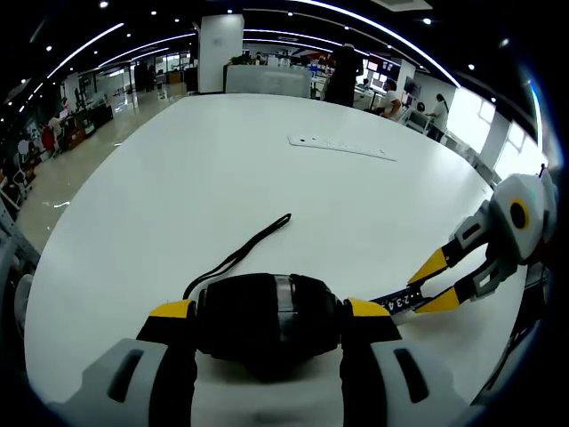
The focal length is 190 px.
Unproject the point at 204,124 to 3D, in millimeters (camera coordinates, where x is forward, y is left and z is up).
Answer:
(454, 192, 265)

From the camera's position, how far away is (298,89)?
87.3cm

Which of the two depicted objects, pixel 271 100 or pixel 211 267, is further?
pixel 271 100

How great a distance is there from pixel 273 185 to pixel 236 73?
95.9 centimetres

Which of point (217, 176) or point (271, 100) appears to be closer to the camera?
point (217, 176)

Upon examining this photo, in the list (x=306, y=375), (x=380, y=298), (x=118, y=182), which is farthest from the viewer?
(x=118, y=182)

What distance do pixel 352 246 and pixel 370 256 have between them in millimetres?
26

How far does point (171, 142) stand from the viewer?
0.373 m

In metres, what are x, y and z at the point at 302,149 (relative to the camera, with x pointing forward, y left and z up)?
(0.377, -0.061, 0.151)

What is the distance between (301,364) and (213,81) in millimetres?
5143

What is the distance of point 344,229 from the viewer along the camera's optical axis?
23.1 centimetres

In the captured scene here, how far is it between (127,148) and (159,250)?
383 millimetres

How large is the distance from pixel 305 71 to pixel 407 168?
0.843 m

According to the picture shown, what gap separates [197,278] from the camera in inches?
6.58

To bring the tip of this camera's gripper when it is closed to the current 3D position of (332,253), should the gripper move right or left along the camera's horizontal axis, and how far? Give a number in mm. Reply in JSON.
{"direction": "right", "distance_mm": 63}

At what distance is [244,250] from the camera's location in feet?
0.631

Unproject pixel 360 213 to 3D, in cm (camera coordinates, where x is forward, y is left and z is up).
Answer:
(25.6, -12.7, 1.1)

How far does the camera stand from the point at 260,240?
20.8 cm

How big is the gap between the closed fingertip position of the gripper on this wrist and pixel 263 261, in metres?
0.081

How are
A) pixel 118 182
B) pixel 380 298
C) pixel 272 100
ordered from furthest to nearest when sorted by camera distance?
pixel 272 100 > pixel 118 182 > pixel 380 298

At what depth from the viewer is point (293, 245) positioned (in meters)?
0.210

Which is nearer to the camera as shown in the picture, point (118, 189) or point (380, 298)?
point (380, 298)

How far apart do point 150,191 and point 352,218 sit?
307 mm

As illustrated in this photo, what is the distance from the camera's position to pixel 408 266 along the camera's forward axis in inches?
7.75

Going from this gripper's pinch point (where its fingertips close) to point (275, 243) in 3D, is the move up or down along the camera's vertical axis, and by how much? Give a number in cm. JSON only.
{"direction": "up", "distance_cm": 3.3}

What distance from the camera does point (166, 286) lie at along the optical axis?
0.526ft

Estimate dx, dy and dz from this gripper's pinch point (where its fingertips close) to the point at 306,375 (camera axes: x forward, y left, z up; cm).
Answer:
(0.2, -2.4, -7.1)
